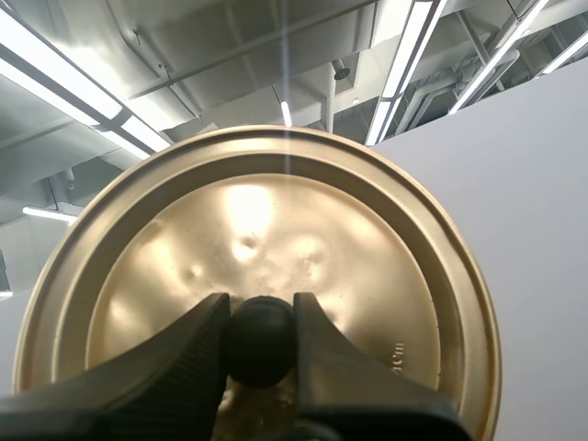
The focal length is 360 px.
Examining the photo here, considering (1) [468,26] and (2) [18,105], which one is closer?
(2) [18,105]

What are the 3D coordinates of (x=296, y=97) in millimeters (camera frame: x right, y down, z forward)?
(-34, -971, 2845)

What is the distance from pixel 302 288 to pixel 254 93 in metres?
2.707

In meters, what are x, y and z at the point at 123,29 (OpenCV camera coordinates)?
(-0.900, -0.966, 1.797)

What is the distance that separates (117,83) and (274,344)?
2395 millimetres

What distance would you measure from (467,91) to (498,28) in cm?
60.3

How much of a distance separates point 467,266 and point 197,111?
2622 millimetres

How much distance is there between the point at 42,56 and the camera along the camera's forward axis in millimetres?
1023

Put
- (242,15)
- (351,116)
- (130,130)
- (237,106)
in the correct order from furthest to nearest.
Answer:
(351,116)
(237,106)
(242,15)
(130,130)

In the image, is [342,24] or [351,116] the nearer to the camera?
[342,24]

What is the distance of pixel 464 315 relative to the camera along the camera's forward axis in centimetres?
12.8

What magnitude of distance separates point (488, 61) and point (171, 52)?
2.504m

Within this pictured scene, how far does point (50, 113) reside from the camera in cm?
207.3

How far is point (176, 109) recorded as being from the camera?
95.75 inches

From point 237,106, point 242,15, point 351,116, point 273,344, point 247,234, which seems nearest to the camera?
point 273,344

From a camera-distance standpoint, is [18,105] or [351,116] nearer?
[18,105]

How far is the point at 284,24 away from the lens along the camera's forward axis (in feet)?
6.733

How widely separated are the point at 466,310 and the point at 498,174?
1.366 ft

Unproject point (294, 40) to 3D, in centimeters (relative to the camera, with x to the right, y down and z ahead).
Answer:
(-3.7, -109.7, 217.9)

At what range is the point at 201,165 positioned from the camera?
14.3 centimetres

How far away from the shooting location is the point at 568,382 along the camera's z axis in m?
0.367

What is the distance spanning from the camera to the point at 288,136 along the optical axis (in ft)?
0.480

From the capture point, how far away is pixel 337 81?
115.62 inches
